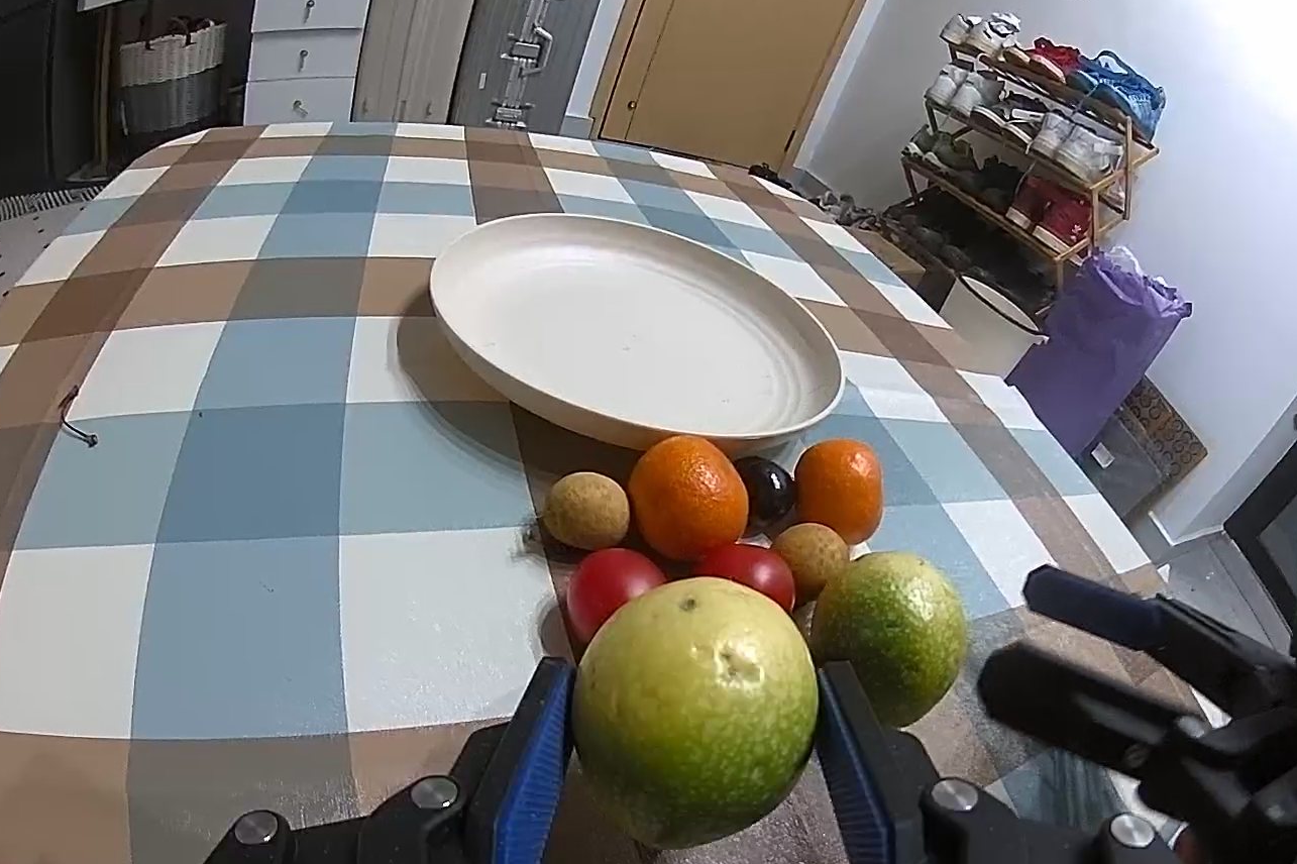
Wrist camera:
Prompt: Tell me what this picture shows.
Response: A gripper holds a round yellow-green fruit over a table with a checkered cloth, near an empty pale plate and several other small round fruits, with a shoe rack in the background.

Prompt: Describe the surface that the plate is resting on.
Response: A table with a checkered tablecloth

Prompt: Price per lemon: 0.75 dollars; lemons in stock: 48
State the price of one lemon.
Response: One lemon costs 0.75 dollars.

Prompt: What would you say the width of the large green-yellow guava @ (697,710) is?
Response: 1.7 inches

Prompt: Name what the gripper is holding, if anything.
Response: A round yellow-green fruit

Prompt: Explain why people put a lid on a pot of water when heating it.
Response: A lid traps heat and steam, so the water boils sooner.

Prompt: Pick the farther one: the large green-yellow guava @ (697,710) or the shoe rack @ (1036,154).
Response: The shoe rack

